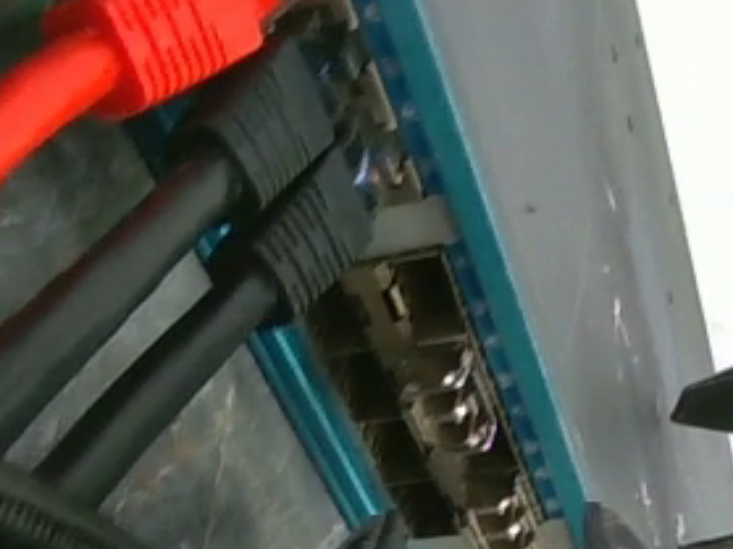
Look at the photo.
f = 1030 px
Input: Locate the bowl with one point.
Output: Bowl not found
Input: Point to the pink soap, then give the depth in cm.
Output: No pink soap in this image
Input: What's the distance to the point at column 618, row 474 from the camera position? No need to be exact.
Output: 20 centimeters
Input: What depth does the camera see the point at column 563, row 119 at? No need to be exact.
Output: 21 centimeters
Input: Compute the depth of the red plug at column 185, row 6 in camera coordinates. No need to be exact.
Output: 11 centimeters
